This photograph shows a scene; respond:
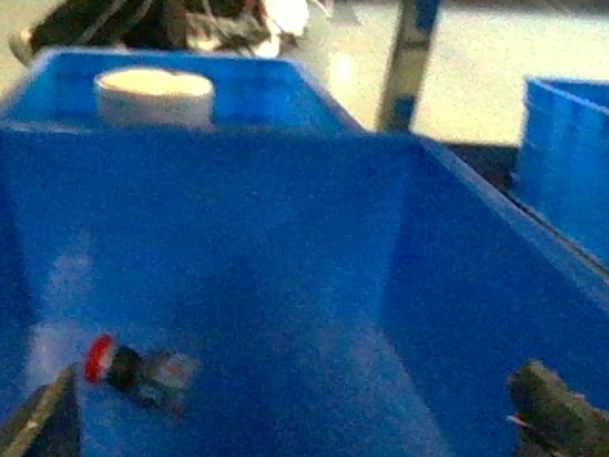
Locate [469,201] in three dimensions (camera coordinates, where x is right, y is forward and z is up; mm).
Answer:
(108, 528, 18)

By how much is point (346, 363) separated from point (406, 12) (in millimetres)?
517

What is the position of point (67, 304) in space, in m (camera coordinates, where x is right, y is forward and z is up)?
(-0.196, 0.616, -0.062)

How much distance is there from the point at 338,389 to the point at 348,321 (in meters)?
0.098

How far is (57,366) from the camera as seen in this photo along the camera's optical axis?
1.854 feet

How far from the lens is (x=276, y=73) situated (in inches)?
39.20

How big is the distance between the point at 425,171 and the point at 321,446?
222mm

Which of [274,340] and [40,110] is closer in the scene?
[274,340]

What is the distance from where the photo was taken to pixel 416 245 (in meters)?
0.609

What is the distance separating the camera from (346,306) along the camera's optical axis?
0.667 meters

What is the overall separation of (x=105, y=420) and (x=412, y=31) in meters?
0.648

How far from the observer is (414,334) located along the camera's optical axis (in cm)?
60.7

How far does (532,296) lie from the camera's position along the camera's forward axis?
1.466ft

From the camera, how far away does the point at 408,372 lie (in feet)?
2.005

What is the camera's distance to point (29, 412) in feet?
0.288

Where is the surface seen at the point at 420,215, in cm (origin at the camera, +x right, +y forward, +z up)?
(8.7, 60.3, 1.0)

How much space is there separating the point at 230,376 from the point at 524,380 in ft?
1.610

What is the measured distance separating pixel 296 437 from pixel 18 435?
46.2 centimetres

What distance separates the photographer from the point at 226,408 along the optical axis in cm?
54.5
